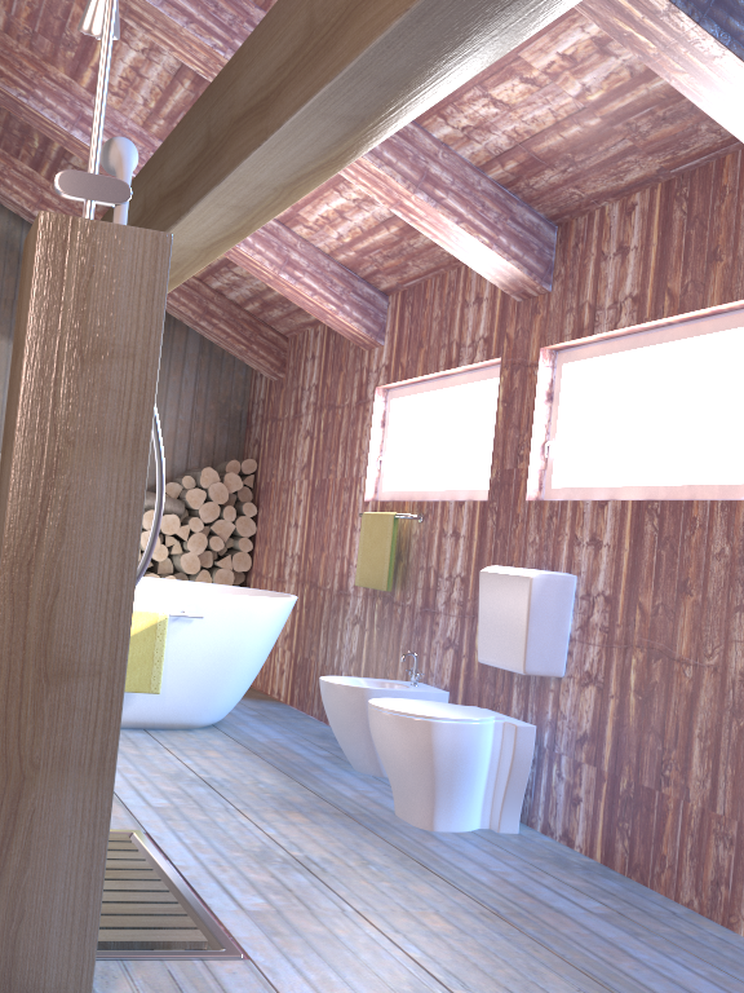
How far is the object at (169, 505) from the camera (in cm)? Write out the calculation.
Edge pixels: (144, 500), (186, 508)
Actual span ≈ 27.6 cm
Apparent span = √((186 − 144)² + (508 − 500)²) = 43 px
Focal length ≈ 1150 px
Depth = focal length × actual span / apparent span = 1150 × 27.6 / 43 = 738.1 cm
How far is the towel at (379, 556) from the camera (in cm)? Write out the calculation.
Edge pixels: (380, 511), (373, 589)
Actual span ≈ 36.5 cm
Apparent span = √((380 − 373)² + (589 − 511)²) = 78 px
Depth = focal length × actual span / apparent span = 1150 × 36.5 / 78 = 538.1 cm
